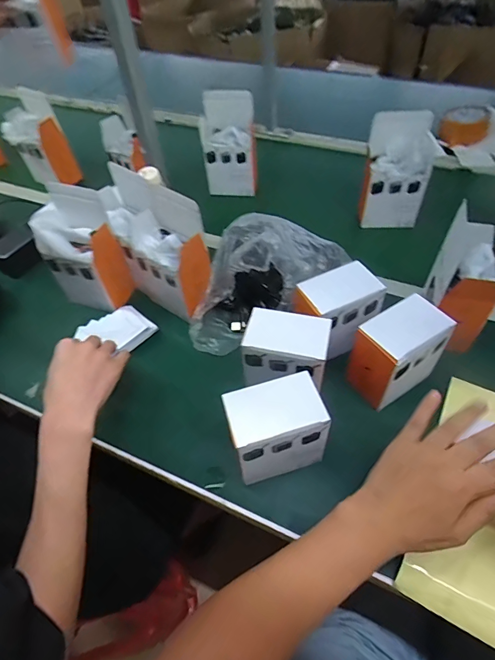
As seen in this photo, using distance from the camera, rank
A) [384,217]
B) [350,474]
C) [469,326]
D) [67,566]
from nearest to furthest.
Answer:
1. [67,566]
2. [350,474]
3. [469,326]
4. [384,217]

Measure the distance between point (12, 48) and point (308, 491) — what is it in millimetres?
1665

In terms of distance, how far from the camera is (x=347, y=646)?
48.2cm

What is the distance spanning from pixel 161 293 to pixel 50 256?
6.66 inches

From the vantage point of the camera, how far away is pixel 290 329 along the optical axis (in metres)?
0.462

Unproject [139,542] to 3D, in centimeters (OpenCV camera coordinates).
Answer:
(-19.1, 37.3, 68.9)

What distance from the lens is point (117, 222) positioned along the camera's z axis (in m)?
0.580

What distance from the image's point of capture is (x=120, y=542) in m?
0.670

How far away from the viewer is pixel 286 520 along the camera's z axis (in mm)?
435

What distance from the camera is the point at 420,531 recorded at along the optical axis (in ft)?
1.082

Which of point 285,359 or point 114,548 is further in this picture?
point 114,548

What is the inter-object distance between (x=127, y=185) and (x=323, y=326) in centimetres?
36.8

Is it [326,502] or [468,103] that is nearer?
[326,502]

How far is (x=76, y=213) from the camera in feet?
1.876

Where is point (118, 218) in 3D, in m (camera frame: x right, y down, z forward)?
(-0.191, -0.166, 0.581)

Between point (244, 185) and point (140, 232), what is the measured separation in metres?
0.326

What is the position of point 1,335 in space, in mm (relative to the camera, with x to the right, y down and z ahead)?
(-386, 8, 616)

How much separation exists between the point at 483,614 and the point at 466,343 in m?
0.310

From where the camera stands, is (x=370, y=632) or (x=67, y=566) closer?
(x=67, y=566)

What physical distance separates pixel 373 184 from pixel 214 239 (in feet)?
0.973

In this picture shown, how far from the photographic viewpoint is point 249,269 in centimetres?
54.3

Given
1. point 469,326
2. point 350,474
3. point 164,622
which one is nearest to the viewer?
point 350,474

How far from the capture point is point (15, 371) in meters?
0.580
